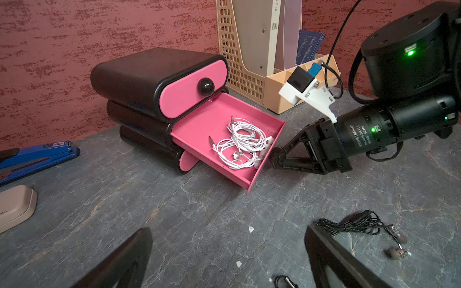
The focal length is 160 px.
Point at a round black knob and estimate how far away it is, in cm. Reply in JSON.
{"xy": [205, 86], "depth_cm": 27.8}
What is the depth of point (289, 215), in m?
0.270
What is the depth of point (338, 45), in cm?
61.9
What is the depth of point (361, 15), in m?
0.535
